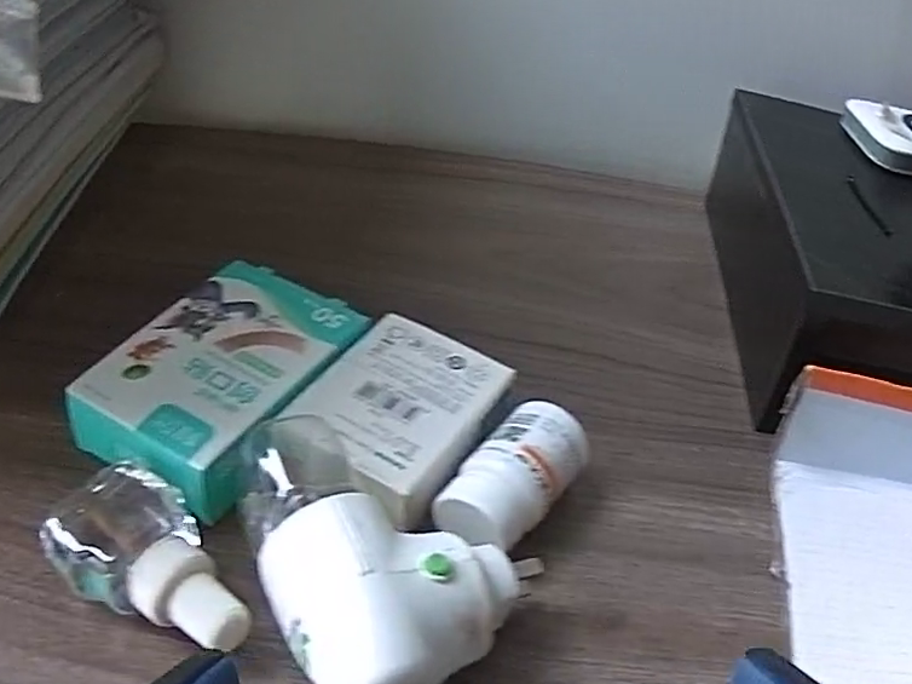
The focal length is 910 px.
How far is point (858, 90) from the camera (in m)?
0.472
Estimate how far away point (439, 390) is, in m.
0.337
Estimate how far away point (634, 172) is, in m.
0.526
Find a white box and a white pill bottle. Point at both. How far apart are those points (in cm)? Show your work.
White box: pixel (408, 397), depth ≈ 33.2 cm
White pill bottle: pixel (529, 463), depth ≈ 30.9 cm
Difference across the image ≈ 5.0 cm
Depth difference = 33.2 − 30.9 = 2.3 cm
Distance = √(difference across the image² + depth difference²) = √(5.0² + 2.3²) = 5.5 cm
